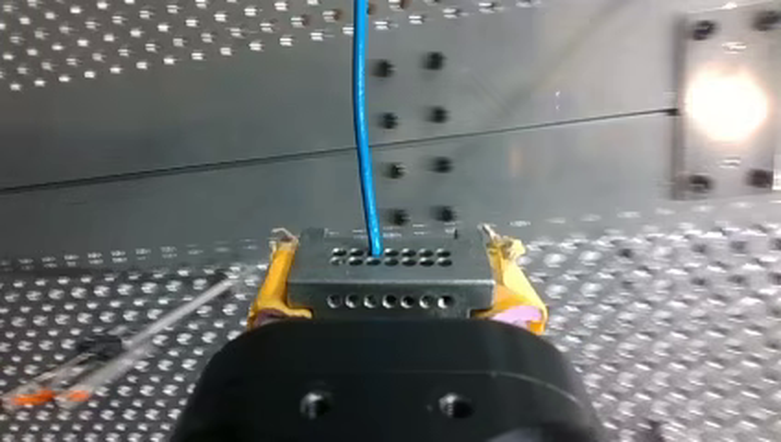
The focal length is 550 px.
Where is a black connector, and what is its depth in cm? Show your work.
Location: (387, 284)
Edge pixels: (289, 275), (490, 271)
Size in the image = √((490 − 289)² + (275 − 271)²) = 201 px
True size ≈ 4.1 cm
Distance = focal length × true size ÷ size in the image = 550 × 4.1 ÷ 201 = 11.2 cm
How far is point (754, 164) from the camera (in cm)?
29.8
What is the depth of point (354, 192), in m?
0.350
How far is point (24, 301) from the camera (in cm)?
42.2
